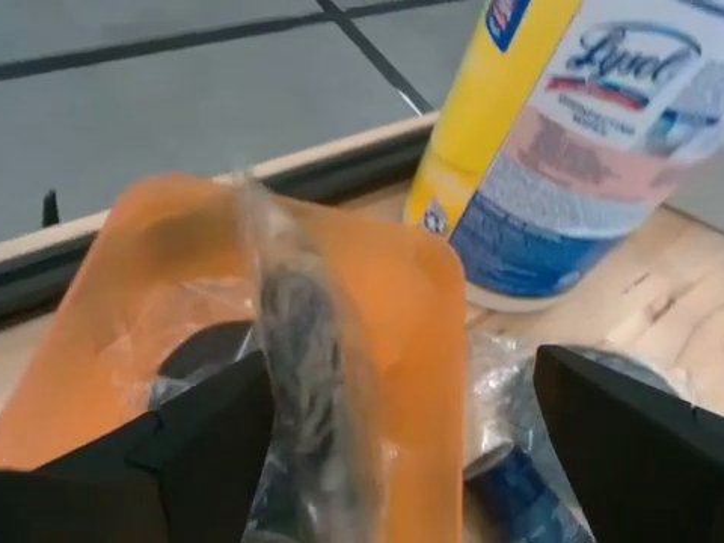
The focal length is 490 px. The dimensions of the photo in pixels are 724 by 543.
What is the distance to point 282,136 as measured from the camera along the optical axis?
5.072 feet

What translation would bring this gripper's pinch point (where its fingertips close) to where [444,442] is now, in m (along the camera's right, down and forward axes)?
(0.014, 0.034, 0.044)

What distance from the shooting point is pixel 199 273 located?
207 mm

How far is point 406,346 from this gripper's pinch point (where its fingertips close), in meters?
0.11

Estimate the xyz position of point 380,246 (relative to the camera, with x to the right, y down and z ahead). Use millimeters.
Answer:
(7, -10, 193)

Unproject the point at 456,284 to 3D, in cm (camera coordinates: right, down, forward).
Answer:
(3.5, 0.5, 18.3)

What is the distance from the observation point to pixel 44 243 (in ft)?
0.71

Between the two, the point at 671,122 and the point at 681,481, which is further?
the point at 671,122

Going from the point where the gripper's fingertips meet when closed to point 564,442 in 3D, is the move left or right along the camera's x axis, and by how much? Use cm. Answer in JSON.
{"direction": "right", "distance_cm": 2.8}

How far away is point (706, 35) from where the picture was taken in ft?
0.43

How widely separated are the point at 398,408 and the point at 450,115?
12.9 centimetres

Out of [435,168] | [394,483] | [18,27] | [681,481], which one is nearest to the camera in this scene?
[681,481]

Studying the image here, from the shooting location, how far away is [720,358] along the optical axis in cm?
27.2

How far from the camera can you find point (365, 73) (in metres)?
1.83

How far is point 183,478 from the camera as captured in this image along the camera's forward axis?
0.06m

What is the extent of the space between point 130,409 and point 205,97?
5.202 feet

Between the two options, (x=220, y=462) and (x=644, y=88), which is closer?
(x=220, y=462)

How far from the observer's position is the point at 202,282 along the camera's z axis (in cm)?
20.8

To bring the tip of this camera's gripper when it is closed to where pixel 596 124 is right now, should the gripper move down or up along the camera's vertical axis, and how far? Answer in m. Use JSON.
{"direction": "up", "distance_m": 0.069}

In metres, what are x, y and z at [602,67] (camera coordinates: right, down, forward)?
(0.074, -0.063, 0.148)

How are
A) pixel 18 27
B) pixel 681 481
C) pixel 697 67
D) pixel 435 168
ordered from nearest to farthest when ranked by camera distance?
pixel 681 481 < pixel 697 67 < pixel 435 168 < pixel 18 27

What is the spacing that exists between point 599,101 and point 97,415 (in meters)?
0.20

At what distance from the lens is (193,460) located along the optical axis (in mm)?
66

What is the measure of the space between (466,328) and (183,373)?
13.8cm

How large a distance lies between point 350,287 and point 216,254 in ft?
0.19

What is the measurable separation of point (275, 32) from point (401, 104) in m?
0.57

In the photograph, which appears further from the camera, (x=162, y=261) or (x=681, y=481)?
(x=162, y=261)
